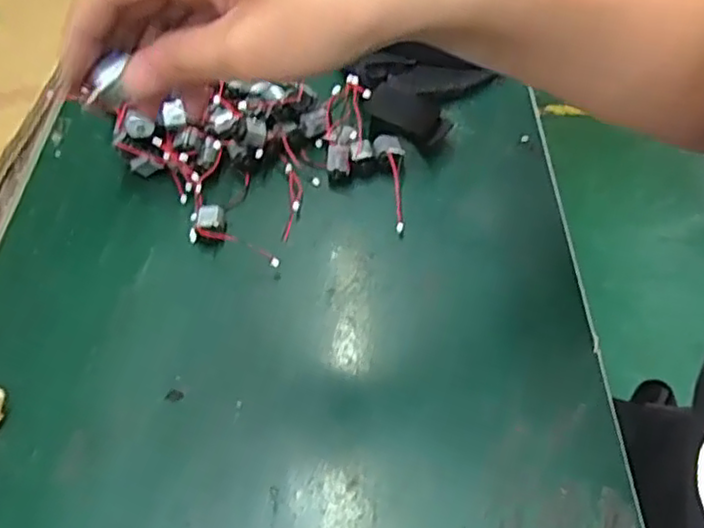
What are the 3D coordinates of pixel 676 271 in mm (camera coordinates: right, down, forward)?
(598, 14, 1239)

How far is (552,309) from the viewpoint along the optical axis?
426 mm

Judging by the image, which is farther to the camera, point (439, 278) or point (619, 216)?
point (619, 216)

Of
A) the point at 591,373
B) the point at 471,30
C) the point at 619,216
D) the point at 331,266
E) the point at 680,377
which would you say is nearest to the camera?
the point at 471,30

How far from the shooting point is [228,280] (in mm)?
441

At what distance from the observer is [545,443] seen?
0.361 metres

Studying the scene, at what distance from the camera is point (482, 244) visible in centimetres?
46.7

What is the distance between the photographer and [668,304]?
119.8 cm

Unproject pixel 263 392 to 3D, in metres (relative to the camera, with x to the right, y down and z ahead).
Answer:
(-0.052, 0.075, 0.391)

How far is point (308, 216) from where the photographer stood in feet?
1.539

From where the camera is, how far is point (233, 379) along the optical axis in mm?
398

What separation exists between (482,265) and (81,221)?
0.290m

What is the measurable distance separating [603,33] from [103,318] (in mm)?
329

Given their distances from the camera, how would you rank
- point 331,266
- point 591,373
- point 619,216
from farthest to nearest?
point 619,216 > point 331,266 > point 591,373

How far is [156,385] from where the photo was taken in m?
0.395

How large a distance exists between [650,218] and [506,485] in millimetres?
1061

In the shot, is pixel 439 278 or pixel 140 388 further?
pixel 439 278

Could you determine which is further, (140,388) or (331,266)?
(331,266)

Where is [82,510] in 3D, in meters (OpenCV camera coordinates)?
(-0.142, 0.130, 0.353)

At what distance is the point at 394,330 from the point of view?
412 millimetres

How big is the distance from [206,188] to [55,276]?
122 millimetres

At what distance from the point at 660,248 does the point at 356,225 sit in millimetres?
997

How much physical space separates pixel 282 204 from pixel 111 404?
179mm
